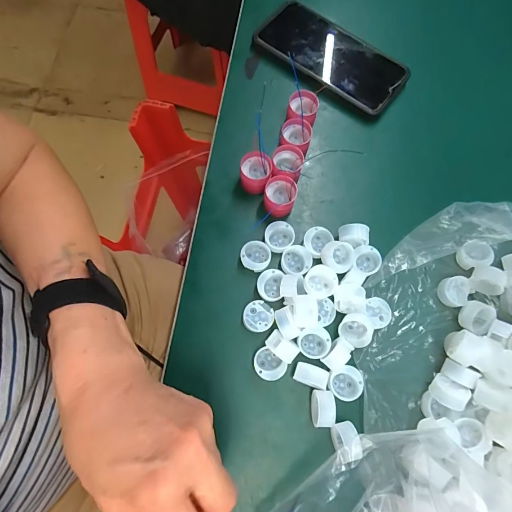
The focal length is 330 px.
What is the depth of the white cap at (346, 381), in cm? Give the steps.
Opposite edges: (347, 365), (347, 402)
Actual size ≈ 3.1 cm
Size in pixels = 402 − 365 = 37 px
Distance = focal length × actual size ÷ size in pixels = 330 × 3.1 ÷ 37 = 27.6 cm
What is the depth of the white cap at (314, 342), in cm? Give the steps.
Opposite edges: (297, 342), (331, 342)
Actual size ≈ 2.9 cm
Size in pixels = 331 − 297 = 34 px
Distance = focal length × actual size ÷ size in pixels = 330 × 2.9 ÷ 34 = 28.1 cm
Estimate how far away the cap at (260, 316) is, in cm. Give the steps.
Opposite edges: (258, 299), (258, 333)
Actual size ≈ 2.9 cm
Size in pixels = 333 − 299 = 34 px
Distance = focal length × actual size ÷ size in pixels = 330 × 2.9 ÷ 34 = 28.1 cm
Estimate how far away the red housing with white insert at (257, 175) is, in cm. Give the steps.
Opposite edges: (255, 150), (255, 194)
Actual size ≈ 4.3 cm
Size in pixels = 194 − 150 = 44 px
Distance = focal length × actual size ÷ size in pixels = 330 × 4.3 ÷ 44 = 32.2 cm
